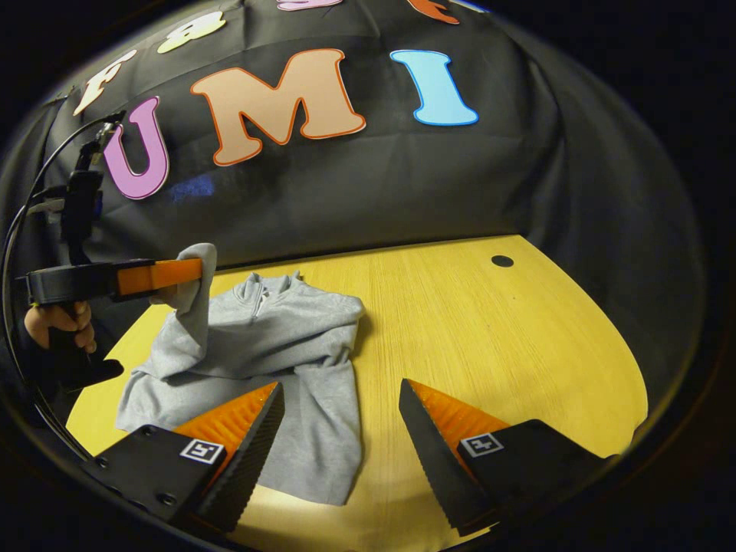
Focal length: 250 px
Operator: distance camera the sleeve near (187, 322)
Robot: 25.0 cm.
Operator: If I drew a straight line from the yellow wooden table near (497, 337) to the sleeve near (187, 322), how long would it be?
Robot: That's roughly 44.6 cm.
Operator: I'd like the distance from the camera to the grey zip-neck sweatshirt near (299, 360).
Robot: I'd estimate 30.4 cm.
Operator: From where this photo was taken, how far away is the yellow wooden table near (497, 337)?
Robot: 33.5 cm, roughly.
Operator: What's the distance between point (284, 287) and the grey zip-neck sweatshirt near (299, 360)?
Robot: Roughly 25.4 cm.
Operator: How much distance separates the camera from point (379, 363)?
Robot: Somewhere near 32.8 cm.
